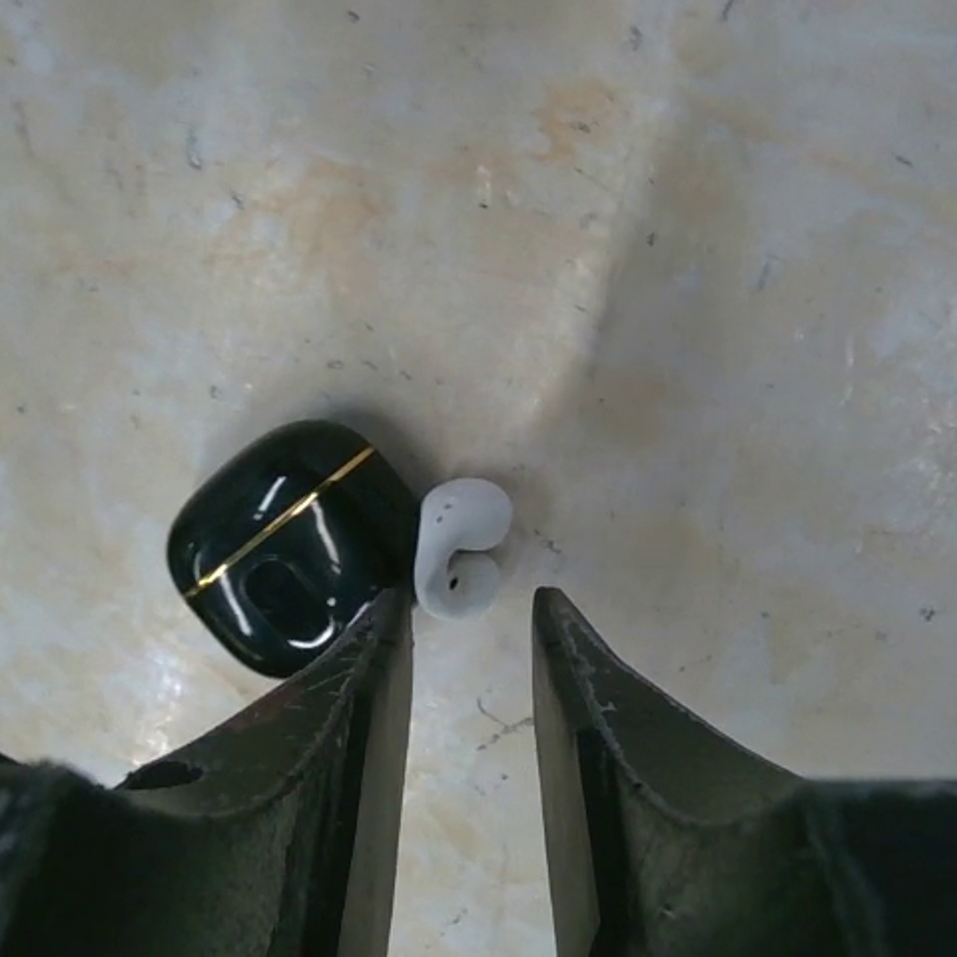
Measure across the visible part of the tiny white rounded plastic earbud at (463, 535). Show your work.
Real size ≈ 2.7 cm
Opposite edges: (453, 620), (470, 479)
Size in pixels = sqrt((470 - 453)^2 + (620 - 479)^2) = 142 px
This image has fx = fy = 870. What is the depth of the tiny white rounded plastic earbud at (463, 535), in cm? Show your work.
Depth = focal length * real size / size in pixels = 870 * 2.7 / 142 = 16.5 cm
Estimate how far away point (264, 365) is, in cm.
17.3
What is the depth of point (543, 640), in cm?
12.2
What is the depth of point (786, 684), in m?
0.164
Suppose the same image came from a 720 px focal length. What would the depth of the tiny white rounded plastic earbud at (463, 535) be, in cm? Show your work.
Depth = focal length * real size / size in pixels = 720 * 2.7 / 142 = 13.7 cm
